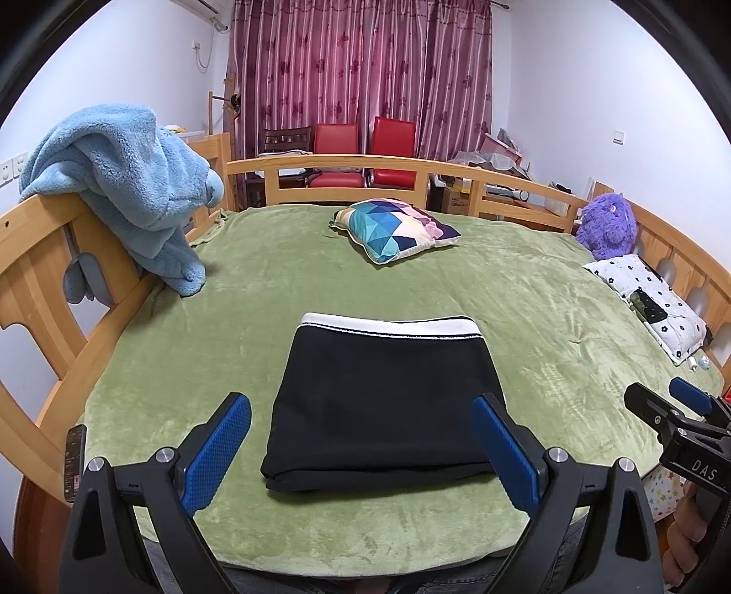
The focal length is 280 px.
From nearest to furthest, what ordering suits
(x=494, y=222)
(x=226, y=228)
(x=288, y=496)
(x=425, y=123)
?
(x=288, y=496)
(x=226, y=228)
(x=494, y=222)
(x=425, y=123)

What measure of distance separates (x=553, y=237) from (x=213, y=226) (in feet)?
5.392

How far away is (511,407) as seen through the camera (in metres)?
0.423

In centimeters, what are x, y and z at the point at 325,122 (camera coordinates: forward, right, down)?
(196.3, -30.4, -167.0)

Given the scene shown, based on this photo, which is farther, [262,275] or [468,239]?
[468,239]

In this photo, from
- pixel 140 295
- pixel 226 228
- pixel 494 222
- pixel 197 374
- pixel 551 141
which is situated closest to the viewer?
pixel 197 374

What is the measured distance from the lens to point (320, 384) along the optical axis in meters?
0.404

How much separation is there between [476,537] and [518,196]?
2.448 meters

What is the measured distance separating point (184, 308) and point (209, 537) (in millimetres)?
532

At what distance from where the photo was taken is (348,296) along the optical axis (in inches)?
26.26

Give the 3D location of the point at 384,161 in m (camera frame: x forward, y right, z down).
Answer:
(1.059, 0.099, -0.667)

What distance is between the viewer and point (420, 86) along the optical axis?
1.787 metres

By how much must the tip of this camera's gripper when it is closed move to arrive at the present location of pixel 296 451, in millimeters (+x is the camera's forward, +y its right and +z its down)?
(175, -77, 124)

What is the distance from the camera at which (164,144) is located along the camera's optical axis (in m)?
0.418

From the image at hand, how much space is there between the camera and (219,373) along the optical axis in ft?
1.489

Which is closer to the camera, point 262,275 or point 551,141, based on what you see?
point 262,275

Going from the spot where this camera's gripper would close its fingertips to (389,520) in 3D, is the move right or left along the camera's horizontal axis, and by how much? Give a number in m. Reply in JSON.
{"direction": "right", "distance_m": 0.035}

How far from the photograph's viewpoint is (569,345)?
55.5 cm

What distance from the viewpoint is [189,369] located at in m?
0.452

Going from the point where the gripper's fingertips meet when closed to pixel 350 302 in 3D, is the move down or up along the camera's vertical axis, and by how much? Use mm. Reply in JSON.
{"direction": "up", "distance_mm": 72}

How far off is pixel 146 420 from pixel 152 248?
15.44 inches

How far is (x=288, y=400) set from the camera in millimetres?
384

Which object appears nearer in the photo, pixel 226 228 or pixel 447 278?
pixel 447 278

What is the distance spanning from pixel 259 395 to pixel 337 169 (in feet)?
6.119

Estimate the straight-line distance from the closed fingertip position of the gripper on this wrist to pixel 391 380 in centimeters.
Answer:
29.2

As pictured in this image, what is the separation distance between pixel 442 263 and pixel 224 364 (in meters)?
0.672

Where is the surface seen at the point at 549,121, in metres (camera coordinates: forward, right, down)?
(1.419, 1.484, -1.544)
